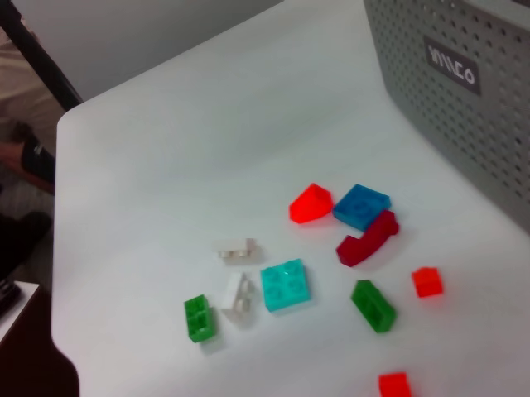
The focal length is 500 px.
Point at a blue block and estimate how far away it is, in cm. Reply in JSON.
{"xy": [361, 206], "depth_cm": 37.9}
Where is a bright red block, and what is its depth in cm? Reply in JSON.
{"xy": [427, 280], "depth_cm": 31.2}
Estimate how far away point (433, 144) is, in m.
0.395
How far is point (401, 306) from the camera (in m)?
0.324
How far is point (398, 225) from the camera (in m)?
0.367
